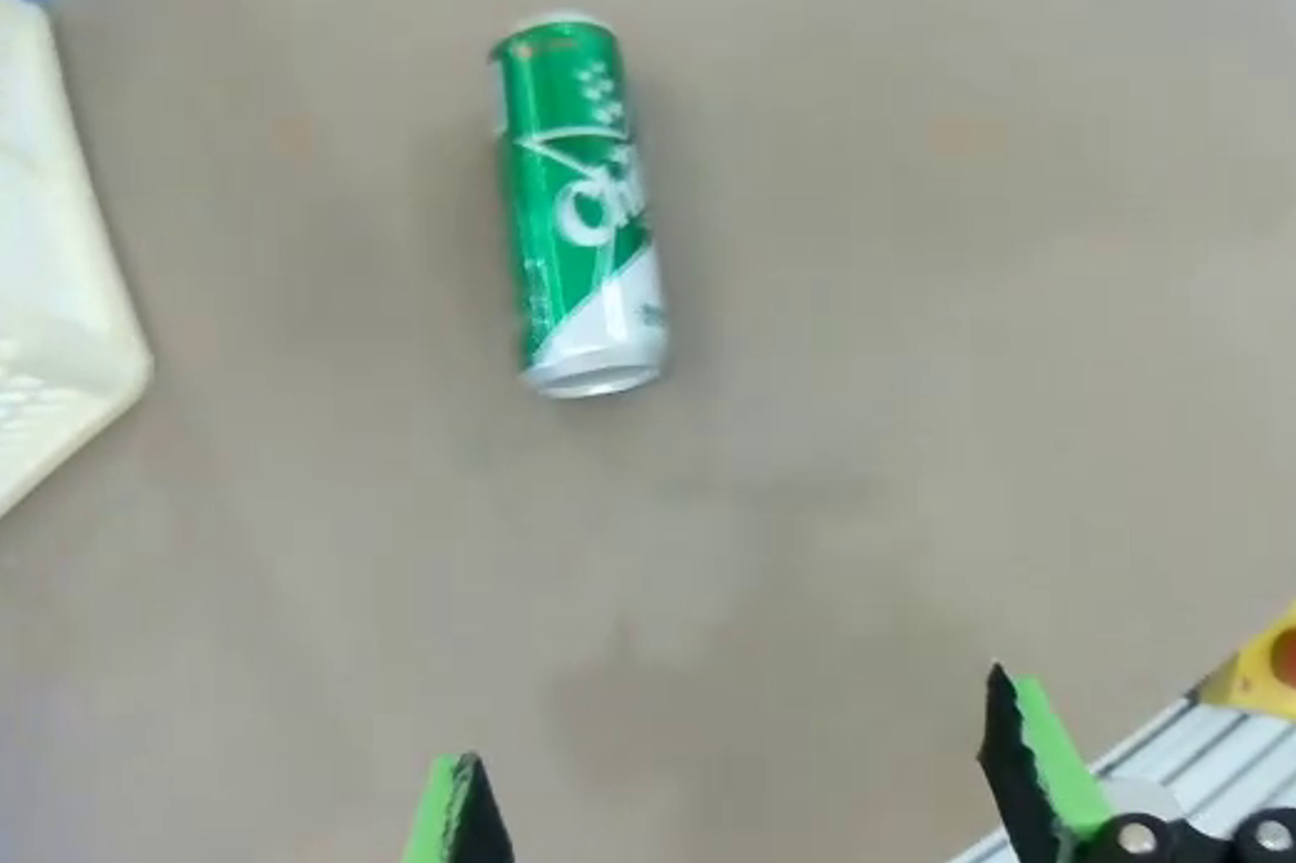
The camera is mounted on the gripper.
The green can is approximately 1.9 in in width.
